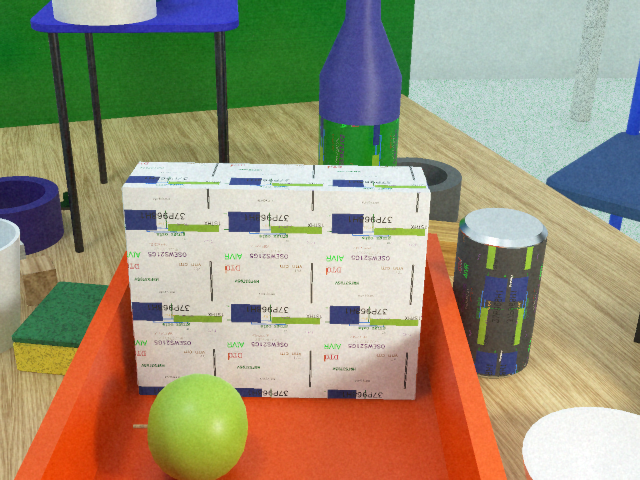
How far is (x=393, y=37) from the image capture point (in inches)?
52.36

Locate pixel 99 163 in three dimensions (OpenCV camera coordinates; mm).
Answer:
(-265, -92, 986)

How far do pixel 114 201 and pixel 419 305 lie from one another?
1.608ft

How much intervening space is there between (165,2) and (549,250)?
466 mm

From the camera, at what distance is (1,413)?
1.957ft

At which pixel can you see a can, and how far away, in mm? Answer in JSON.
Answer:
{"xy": [499, 286], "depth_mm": 605}

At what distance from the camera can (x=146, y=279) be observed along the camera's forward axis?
57.3 centimetres

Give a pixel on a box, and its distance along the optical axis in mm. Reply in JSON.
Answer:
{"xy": [278, 276], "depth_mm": 571}

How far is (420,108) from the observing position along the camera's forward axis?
1305 millimetres

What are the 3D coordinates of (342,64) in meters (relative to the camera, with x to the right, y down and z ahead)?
(0.020, -0.155, 0.724)

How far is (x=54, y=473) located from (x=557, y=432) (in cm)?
31.5

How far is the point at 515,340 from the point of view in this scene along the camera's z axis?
62.8 centimetres

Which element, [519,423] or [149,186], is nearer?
[149,186]

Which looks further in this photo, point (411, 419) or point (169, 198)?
point (411, 419)

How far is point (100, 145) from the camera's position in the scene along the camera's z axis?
975 millimetres

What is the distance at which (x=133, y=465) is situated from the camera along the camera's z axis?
54.5 cm

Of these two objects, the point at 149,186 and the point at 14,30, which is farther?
the point at 14,30

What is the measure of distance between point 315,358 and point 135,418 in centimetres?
13.6

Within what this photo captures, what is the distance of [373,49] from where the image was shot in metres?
0.720
